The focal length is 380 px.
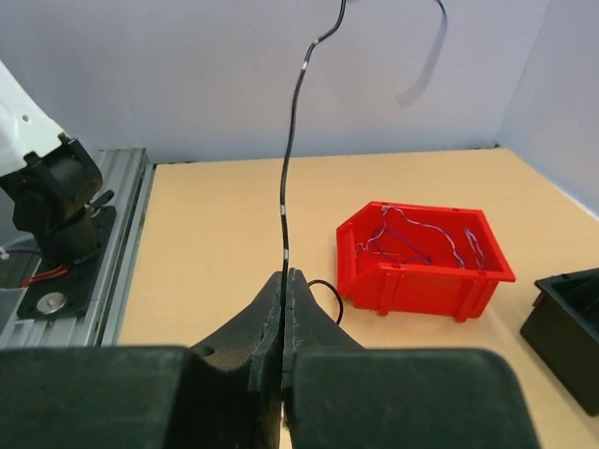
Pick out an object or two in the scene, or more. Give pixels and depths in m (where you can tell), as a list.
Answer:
- black bin [570,324]: 0.350 m
- black wire [283,188]

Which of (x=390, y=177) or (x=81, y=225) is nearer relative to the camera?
(x=81, y=225)

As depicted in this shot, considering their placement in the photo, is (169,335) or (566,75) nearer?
(169,335)

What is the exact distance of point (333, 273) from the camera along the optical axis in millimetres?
484

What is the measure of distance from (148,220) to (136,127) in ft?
0.733

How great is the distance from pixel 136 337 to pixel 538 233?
56.7 centimetres

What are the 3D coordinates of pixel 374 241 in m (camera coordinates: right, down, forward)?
(0.097, 0.023, 0.494)

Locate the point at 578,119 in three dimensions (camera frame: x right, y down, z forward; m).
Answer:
(0.470, -0.178, 0.636)

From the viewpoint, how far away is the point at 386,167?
2.309 feet

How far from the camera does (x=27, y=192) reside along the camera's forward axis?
373mm

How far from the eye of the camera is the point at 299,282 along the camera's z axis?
4.98 inches

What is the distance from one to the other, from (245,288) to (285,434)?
40.0 cm

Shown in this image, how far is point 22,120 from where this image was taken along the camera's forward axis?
360mm

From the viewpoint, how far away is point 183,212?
1.868ft

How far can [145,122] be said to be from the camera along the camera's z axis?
67.9 cm

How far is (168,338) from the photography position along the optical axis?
0.400 m

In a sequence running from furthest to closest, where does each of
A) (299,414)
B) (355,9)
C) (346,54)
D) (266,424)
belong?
(346,54) → (355,9) → (266,424) → (299,414)

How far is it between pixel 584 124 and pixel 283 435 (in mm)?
762
